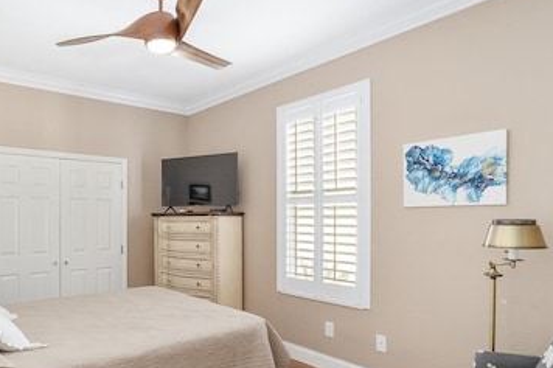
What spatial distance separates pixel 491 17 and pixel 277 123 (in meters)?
1.85

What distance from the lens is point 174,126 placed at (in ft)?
17.0

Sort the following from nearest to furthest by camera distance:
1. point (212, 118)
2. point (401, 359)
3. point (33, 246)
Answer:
1. point (401, 359)
2. point (33, 246)
3. point (212, 118)

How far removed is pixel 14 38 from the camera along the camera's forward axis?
3109 mm

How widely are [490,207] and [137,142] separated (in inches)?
142

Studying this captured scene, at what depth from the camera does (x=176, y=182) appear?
15.3 ft

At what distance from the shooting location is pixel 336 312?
142 inches

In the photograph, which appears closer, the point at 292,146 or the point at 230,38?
the point at 230,38

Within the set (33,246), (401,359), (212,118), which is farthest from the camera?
(212,118)

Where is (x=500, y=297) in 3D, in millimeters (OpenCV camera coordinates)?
(1328, 702, 2750)

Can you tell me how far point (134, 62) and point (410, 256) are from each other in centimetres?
288

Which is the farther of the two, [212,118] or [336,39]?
[212,118]

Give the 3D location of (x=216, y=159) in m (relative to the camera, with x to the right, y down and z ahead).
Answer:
(-0.67, -0.26, 4.45)

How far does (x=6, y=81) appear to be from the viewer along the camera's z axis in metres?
3.79

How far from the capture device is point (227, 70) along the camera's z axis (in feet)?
13.6

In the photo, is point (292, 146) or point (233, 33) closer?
point (233, 33)

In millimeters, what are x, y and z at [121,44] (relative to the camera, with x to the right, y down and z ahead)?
(-1282, -1141, 3348)

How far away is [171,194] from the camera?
468 cm

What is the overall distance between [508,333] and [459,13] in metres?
2.05

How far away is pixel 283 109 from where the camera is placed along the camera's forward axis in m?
4.11

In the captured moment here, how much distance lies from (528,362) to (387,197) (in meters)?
1.36

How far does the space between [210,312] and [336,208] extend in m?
1.46

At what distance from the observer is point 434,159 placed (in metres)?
3.10
